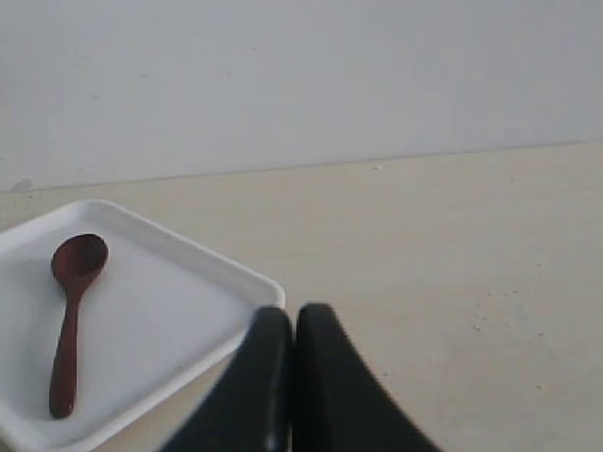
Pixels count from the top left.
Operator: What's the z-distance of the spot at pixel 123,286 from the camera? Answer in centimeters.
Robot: 53.1 centimeters.
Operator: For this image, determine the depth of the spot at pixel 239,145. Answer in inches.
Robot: 26.8 inches from the camera.
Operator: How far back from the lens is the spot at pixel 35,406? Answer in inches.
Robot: Approximately 16.8 inches.
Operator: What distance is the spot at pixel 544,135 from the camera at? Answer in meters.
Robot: Roughly 0.705 meters.
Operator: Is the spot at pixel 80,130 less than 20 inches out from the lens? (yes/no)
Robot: No.
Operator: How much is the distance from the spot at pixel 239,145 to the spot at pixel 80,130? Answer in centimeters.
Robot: Estimated: 14.8 centimeters.
